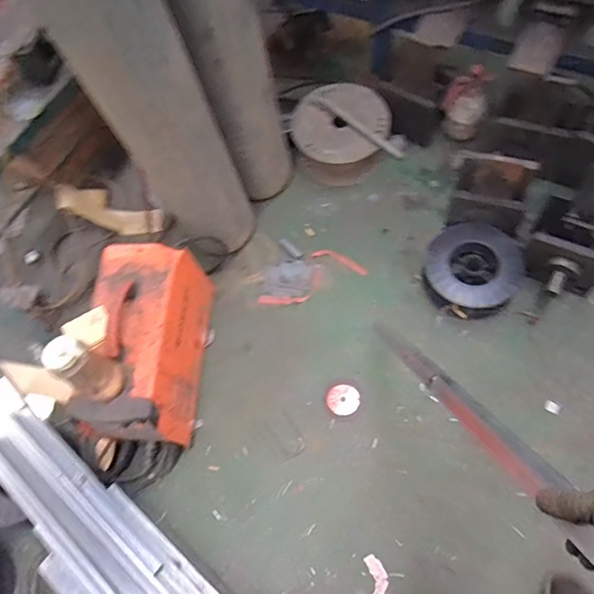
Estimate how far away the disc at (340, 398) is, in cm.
133.9
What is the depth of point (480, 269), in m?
1.308
